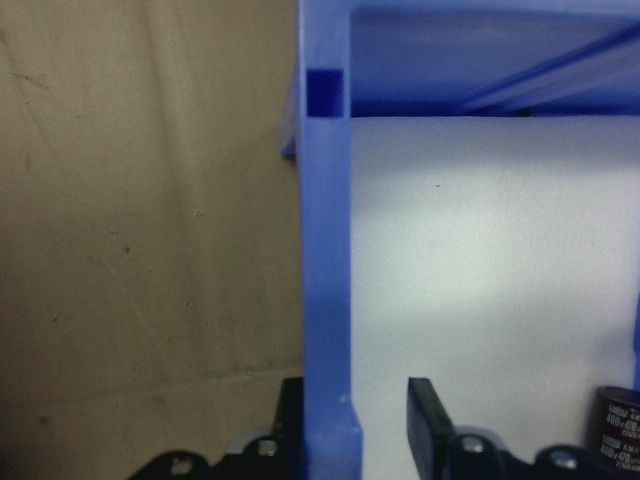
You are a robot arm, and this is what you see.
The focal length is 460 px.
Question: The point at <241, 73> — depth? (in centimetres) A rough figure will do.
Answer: It's 23 centimetres away.

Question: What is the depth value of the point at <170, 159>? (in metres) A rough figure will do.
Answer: 0.23 metres from the camera.

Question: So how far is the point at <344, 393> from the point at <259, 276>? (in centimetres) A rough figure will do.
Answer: About 13 centimetres.

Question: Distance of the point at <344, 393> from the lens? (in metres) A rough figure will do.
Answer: 0.11 metres, roughly.

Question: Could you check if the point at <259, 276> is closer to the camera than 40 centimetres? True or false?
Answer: True

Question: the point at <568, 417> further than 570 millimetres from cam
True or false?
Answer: False

